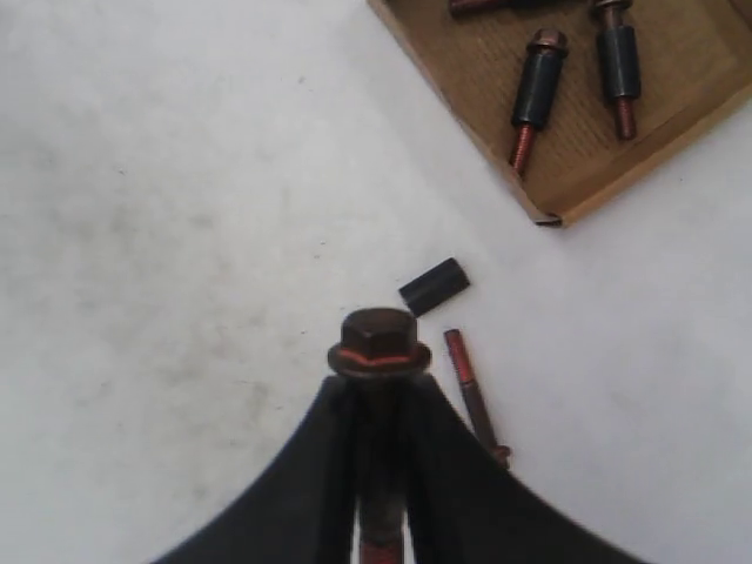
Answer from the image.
What depth does the camera see the sleeve at?
(A) 1110 mm
(B) 290 mm
(C) 148 mm
(D) 567 mm

(B)

Looking at the picture, what's the actual width of the sleeve? In mm, please.

17 mm.

depth from camera for the bolt
(A) 71 mm
(B) 109 mm

(B)

What is the true length of the sleeve, not its size in pixels? In mm, please.

34 mm.

